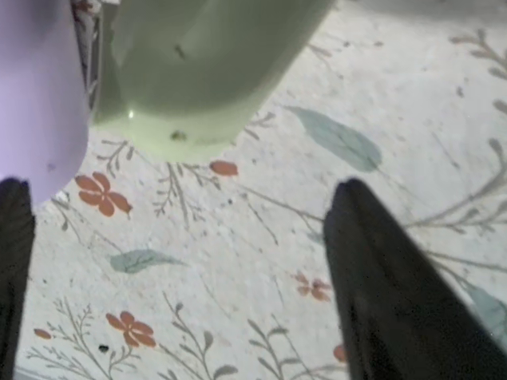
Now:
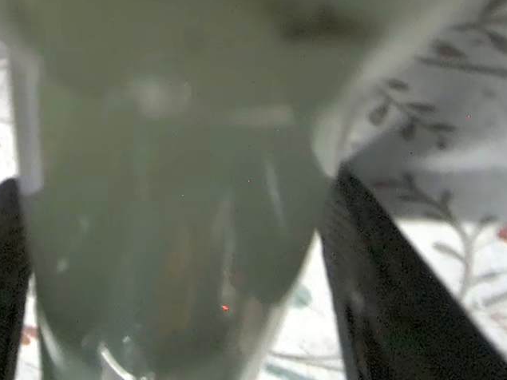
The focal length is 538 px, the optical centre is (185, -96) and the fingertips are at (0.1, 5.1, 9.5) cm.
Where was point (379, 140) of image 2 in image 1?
out of view
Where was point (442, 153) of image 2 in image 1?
out of view
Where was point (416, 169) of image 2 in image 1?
[487, 25]
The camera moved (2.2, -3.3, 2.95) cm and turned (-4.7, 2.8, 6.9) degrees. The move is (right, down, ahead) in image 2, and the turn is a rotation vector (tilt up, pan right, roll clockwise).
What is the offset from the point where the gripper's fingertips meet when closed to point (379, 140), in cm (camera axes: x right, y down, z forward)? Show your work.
Match in image 1: out of view, so can't triangulate
Estimated depth ≈ 8.5 cm
Right of the camera ≈ 3.1 cm
Down from the camera ≈ 3.5 cm
Offset = (right, down, depth) - fingertips = (3.1, 3.5, 8.5) - (0.1, 5.1, 9.5) = (3.0, -1.6, -1.0) cm
If I closed now, would that point be between the fingertips? no
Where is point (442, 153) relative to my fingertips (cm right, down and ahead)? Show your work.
Match in image 1: out of view, so can't triangulate
Estimated depth ≈ 8.3 cm
Right of the camera ≈ 4.0 cm
Down from the camera ≈ 3.6 cm
Offset = (right, down, depth) - fingertips = (4.0, 3.6, 8.3) - (0.1, 5.1, 9.5) = (3.9, -1.5, -1.2) cm
If I closed now, would that point be between the fingertips? no
